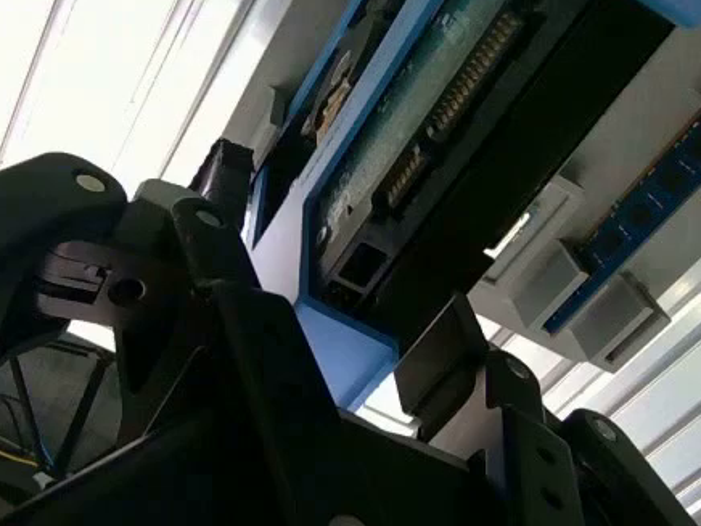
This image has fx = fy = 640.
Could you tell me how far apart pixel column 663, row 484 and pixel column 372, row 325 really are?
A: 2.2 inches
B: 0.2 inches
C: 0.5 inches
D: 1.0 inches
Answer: A
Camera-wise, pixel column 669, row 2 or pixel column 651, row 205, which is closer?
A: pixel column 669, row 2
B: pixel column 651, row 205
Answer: A
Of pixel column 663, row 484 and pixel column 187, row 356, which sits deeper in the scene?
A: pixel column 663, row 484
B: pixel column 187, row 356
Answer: A
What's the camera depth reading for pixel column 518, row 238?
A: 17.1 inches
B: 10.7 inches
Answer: B
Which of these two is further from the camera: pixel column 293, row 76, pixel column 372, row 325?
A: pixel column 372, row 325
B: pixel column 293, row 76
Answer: B
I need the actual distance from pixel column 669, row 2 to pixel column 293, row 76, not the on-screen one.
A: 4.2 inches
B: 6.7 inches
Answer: B
